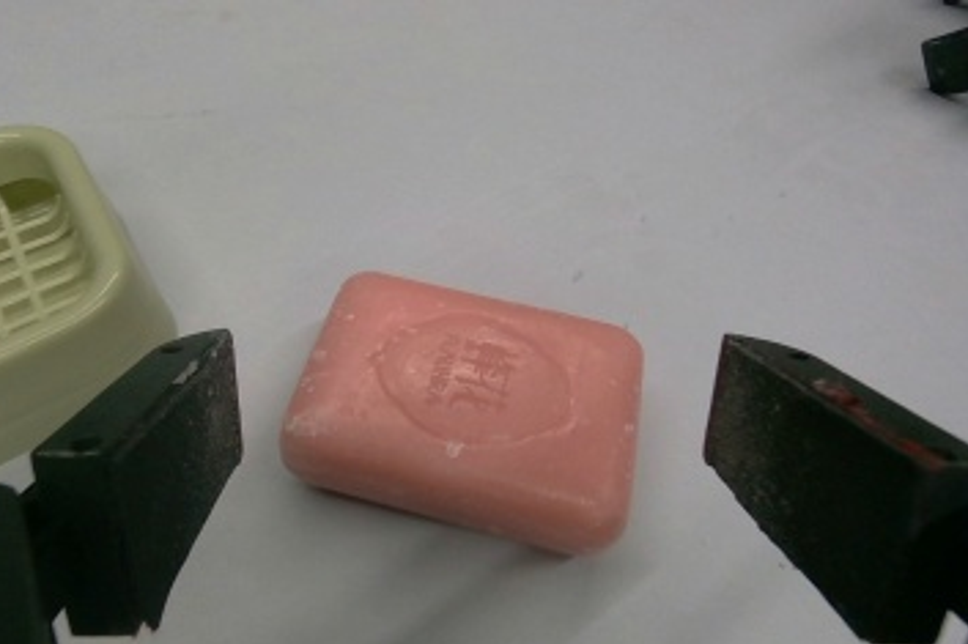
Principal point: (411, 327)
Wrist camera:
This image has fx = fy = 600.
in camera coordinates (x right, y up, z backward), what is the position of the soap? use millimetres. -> (11, -18, -128)
